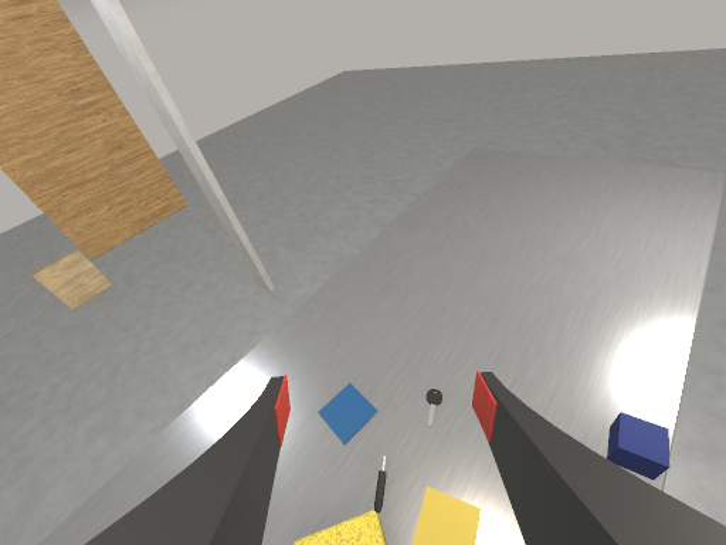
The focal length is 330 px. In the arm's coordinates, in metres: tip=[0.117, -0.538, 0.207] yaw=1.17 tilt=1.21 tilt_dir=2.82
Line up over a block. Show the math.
Block: pixel (445, 521)
Spot straight below the gripper: (428, 528)
Error right in the image ≈ 0.019 m
Error up in the image ≈ 0.005 m
Image right, in the arm's axes = (cos(yaw), sin(yaw)) = (cos(1.17), sin(1.17)) = (0.390, 0.921)
Image up, in the arm's axes = (-sin(yaw), cos(yaw)) = (-0.921, 0.390)
Move = error right × image right + error up × image up = 0.019 × (0.390, 0.921) + 0.005 × (-0.921, 0.390) = (0.003, 0.019) m
New position = tip + move = (0.117, -0.538) + (0.003, 0.019) = (0.120, -0.519) m
Length of the move = √(0.003² + 0.019²) = 0.019 m
Lined up before the move (within 0.02 m)? 0.019 < 0.02, so yes
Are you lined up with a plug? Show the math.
Plug: pixel (380, 487)
Spot straight below the gripper: (428, 528)
Error right in the image ≈ -0.049 m
Error up in the image ≈ 0.050 m
Image right, in the arm's axes = (cos(yaw), sin(yaw)) = (cos(1.17), sin(1.17)) = (0.390, 0.921)
Image up, in the arm's axes = (-sin(yaw), cos(yaw)) = (-0.921, 0.390)
Move = error right × image right + error up × image up = -0.049 × (0.390, 0.921) + 0.050 × (-0.921, 0.390) = (-0.065, -0.026) m
New position = tip + move = (0.117, -0.538) + (-0.065, -0.026) = (0.052, -0.564) m
Length of the move = √((-0.065)² + (-0.026)²) = 0.070 m
Lined up (within 0.02 m)? 0.070 ≥ 0.02, so no
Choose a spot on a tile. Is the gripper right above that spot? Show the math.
Tile: pixel (348, 413)
Spot straight below the gripper: (428, 528)
Error right in the image ≈ -0.092 m
Error up in the image ≈ 0.147 m
Image right, in the arm's axes = (cos(yaw), sin(yaw)) = (cos(1.17), sin(1.17)) = (0.390, 0.921)
Image up, in the arm's axes = (-sin(yaw), cos(yaw)) = (-0.921, 0.390)
Move = error right × image right + error up × image up = -0.092 × (0.390, 0.921) + 0.147 × (-0.921, 0.390) = (-0.171, -0.027) m
New position = tip + move = (0.117, -0.538) + (-0.171, -0.027) = (-0.054, -0.565) m
Length of the move = √((-0.171)² + (-0.027)²) = 0.173 m
Lined up (within 0.02 m)? 0.173 ≥ 0.02, so no
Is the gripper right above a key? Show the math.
Key: pixel (434, 402)
Spot straight below the gripper: (428, 528)
Error right in the image ≈ 0.032 m
Error up in the image ≈ 0.147 m
Image right, in the arm's axes = (cos(yaw), sin(yaw)) = (cos(1.17), sin(1.17)) = (0.390, 0.921)
Image up, in the arm's axes = (-sin(yaw), cos(yaw)) = (-0.921, 0.390)
Move = error right × image right + error up × image up = 0.032 × (0.390, 0.921) + 0.147 × (-0.921, 0.390) = (-0.123, 0.087) m
New position = tip + move = (0.117, -0.538) + (-0.123, 0.087) = (-0.006, -0.451) m
Length of the move = √((-0.123)² + 0.087²) = 0.151 m
Lined up (within 0.02 m)? 0.151 ≥ 0.02, so no
